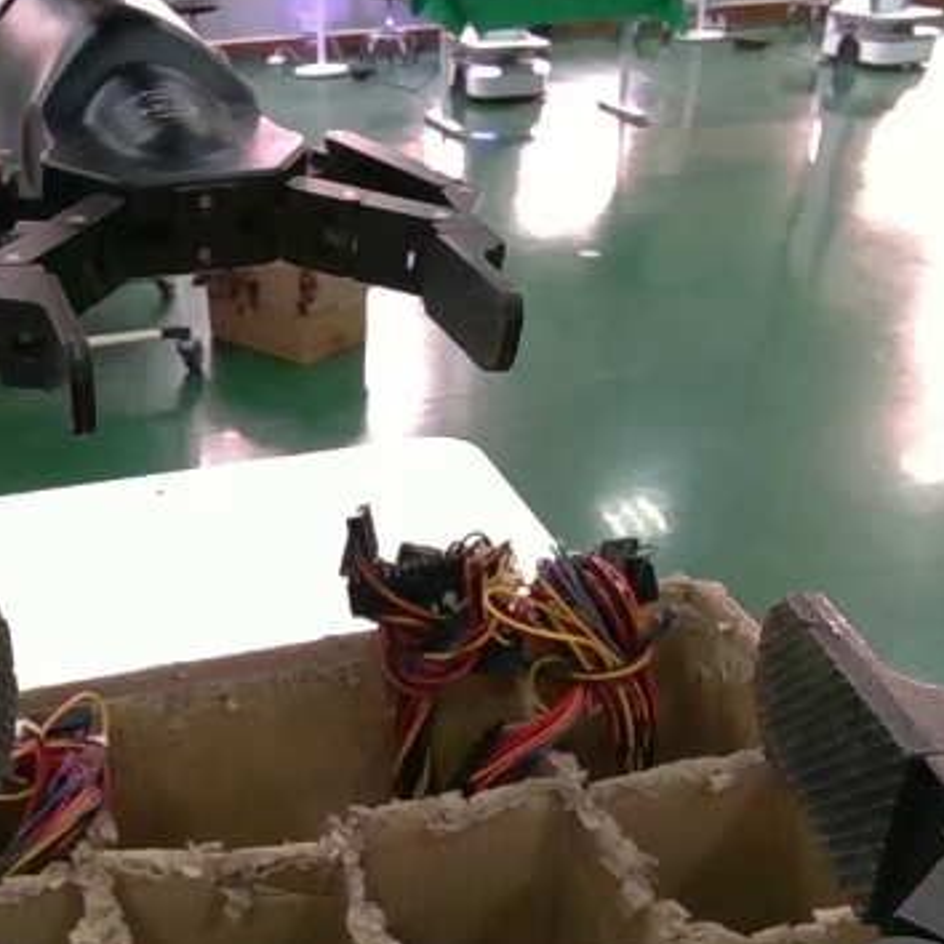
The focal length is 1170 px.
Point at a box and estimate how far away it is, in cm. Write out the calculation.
Location: (284, 313)
Edge pixels: (212, 313), (364, 313)
Size in the image = 364 - 212 = 152 px
Actual size ≈ 46.4 cm
Distance = focal length * actual size / size in the image = 1170 * 46.4 / 152 = 357.2 cm
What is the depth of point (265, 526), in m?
1.12
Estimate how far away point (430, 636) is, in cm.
49.0
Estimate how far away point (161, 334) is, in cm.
333.3
